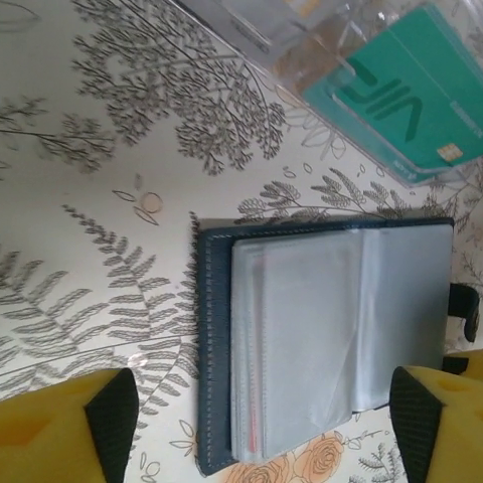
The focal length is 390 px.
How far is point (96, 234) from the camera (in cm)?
13.0
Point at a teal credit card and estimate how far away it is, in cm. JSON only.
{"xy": [412, 98], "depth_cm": 15.8}
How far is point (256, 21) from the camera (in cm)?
13.7
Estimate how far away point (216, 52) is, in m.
0.144
